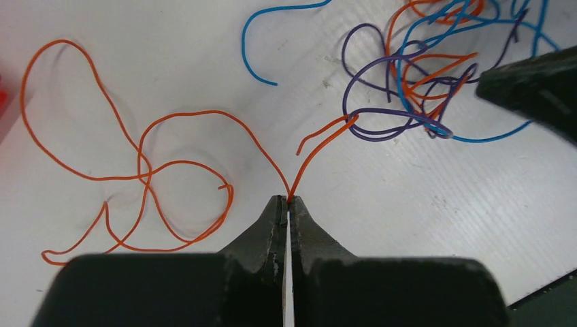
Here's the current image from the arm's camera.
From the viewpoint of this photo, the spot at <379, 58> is 7.0 inches away.
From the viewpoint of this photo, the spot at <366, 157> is 7.8 inches away.
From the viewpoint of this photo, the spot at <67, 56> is 7.4 inches away.
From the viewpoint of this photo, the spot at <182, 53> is 7.2 inches away.
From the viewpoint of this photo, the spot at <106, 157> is 8.3 inches away.
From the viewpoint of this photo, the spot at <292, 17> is 6.8 inches away.
